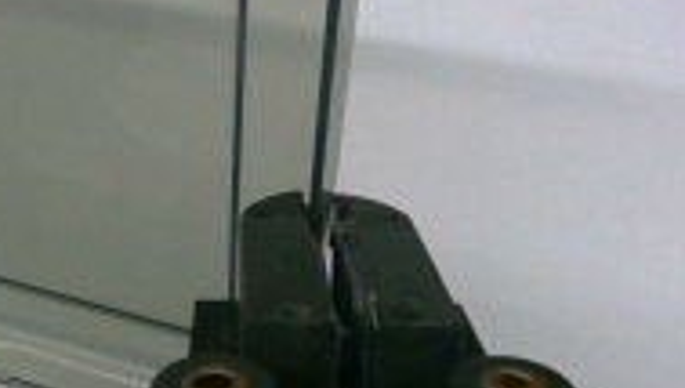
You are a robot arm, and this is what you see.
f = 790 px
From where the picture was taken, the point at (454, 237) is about one hundred eighty-eight millimetres away.
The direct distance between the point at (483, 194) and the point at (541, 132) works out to twenty-five millimetres.
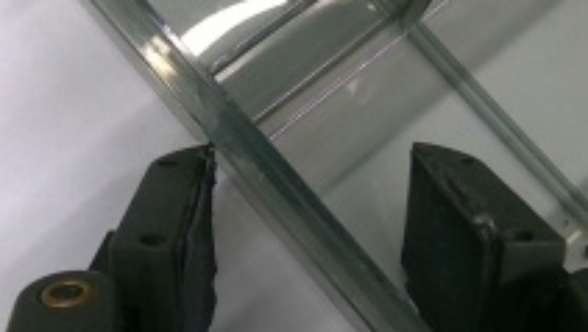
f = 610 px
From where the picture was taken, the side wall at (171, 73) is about seventy-eight millimetres away.
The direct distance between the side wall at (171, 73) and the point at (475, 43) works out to seventy-one millimetres.
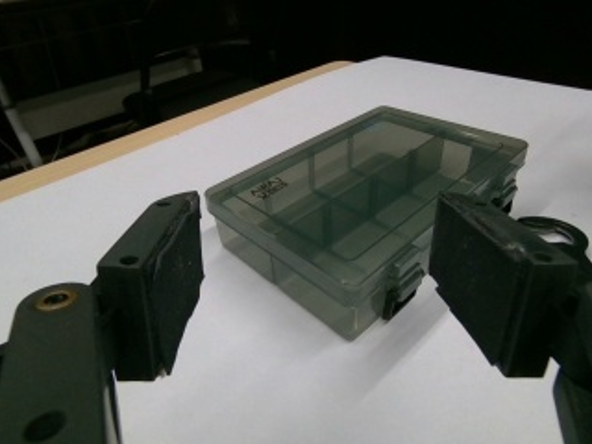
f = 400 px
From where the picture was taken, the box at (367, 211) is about three hundred millimetres away.
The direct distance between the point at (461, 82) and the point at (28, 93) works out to one thousand six hundred forty-six millimetres.
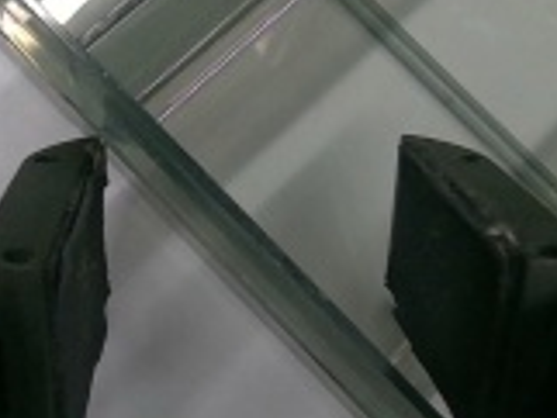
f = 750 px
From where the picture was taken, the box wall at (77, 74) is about seventy-six millimetres away.
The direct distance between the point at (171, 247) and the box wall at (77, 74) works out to forty-two millimetres.
